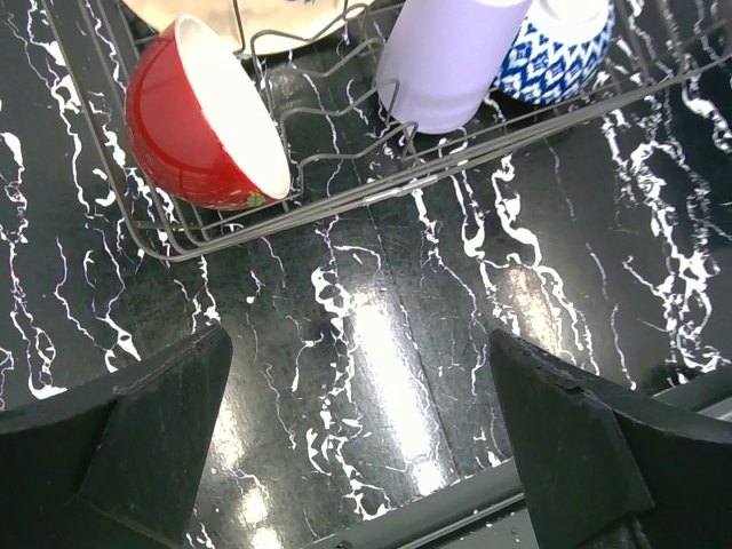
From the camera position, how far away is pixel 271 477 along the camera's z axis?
343 mm

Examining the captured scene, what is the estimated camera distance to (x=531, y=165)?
0.39 m

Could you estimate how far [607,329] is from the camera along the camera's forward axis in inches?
15.33

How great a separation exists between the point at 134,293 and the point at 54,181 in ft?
0.34

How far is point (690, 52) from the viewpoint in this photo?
16.45 inches

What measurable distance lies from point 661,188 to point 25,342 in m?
0.54

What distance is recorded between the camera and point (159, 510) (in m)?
0.10

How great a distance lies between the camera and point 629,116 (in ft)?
1.33

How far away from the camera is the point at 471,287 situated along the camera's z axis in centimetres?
37.4

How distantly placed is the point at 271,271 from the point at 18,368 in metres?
0.20

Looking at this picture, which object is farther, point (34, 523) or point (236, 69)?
point (236, 69)

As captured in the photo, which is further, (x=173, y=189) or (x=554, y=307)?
(x=554, y=307)

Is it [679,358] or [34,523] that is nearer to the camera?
[34,523]

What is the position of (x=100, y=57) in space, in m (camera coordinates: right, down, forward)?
(-0.209, -0.173, 0.345)

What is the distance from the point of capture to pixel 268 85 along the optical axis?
358 mm

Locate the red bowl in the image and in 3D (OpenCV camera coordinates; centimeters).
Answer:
(189,126), at (-9.2, -7.8, 22.8)

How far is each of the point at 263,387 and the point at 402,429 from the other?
0.12 m

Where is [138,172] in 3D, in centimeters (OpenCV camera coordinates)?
(-17.7, -8.3, 34.3)
